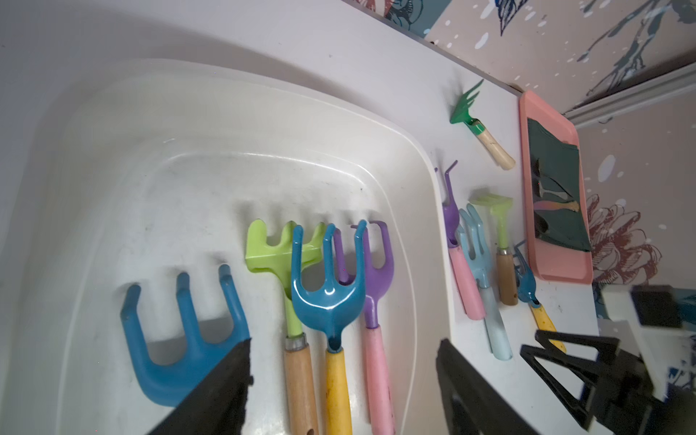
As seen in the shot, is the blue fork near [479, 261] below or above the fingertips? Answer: Above.
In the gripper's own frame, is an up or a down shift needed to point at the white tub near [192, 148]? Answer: Up.
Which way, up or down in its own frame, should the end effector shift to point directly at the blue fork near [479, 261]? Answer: Down.
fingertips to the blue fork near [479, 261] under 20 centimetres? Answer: No.
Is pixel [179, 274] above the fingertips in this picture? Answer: Yes.
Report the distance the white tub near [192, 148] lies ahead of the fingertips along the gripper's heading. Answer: 14.6 centimetres.
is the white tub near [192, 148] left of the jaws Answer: Yes.
